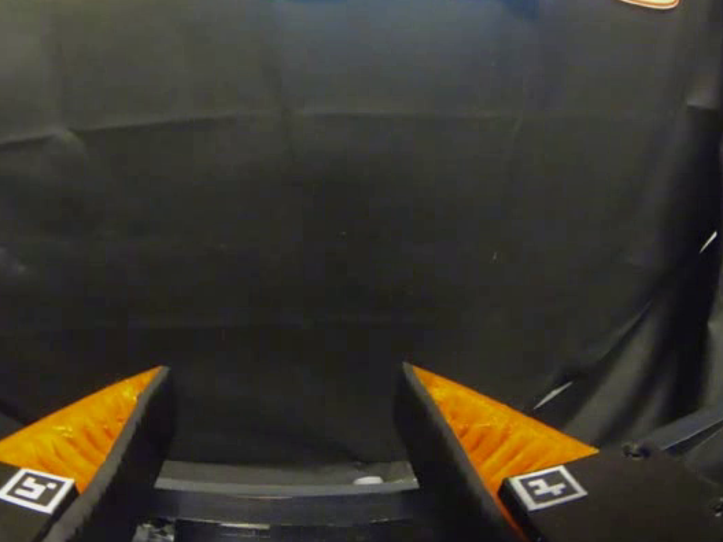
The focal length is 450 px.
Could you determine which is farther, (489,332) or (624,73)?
(489,332)

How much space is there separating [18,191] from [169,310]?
32.1 centimetres

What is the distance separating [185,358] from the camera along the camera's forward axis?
2.403ft

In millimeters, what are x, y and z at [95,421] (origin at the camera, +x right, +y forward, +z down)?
(-71, 104, 52)

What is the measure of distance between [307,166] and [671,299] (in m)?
0.787

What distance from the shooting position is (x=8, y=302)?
1.958ft

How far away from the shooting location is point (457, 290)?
0.706m

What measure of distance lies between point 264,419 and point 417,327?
0.387 meters

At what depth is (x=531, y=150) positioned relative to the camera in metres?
0.569

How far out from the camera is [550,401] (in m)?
1.018

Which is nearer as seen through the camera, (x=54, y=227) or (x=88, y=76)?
(x=88, y=76)

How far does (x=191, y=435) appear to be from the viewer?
0.873 meters

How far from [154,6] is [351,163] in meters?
0.343

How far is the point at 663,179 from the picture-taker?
639 mm

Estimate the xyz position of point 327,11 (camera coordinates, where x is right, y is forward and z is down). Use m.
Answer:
(-0.030, 0.435, -0.339)

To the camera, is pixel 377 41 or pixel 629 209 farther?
pixel 629 209

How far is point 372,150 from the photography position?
54.8 cm

